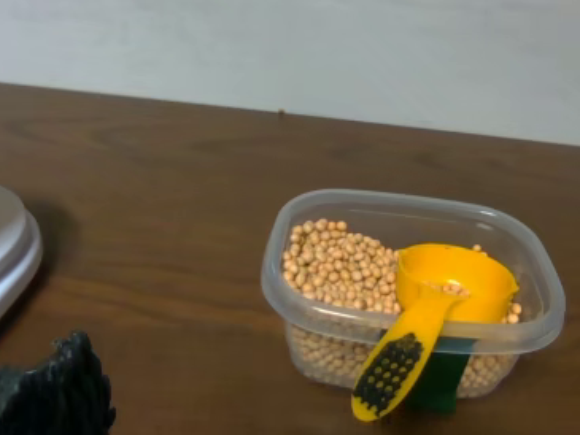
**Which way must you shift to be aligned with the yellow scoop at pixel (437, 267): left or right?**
right

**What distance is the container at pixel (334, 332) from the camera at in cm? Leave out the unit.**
23.7

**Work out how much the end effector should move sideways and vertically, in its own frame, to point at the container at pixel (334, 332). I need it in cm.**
left: 0.8 / down: 8.3

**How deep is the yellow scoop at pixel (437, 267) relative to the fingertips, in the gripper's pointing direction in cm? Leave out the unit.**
19.5

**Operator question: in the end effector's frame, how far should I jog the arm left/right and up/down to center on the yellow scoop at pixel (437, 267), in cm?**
right: 5.2 / down: 9.5

